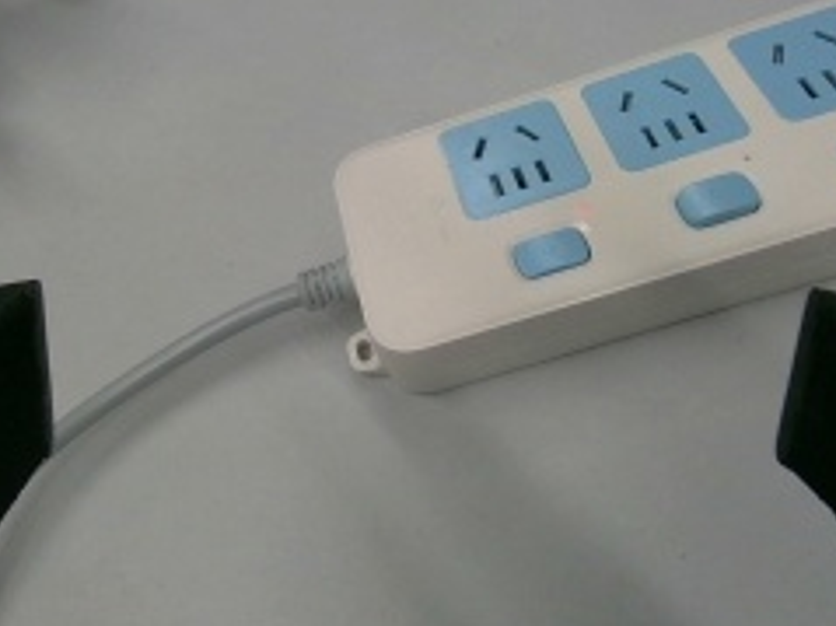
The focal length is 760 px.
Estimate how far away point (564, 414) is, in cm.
19.8
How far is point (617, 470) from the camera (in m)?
0.187
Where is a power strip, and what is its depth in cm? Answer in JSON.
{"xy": [802, 148], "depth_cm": 18.8}
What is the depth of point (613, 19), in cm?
26.8
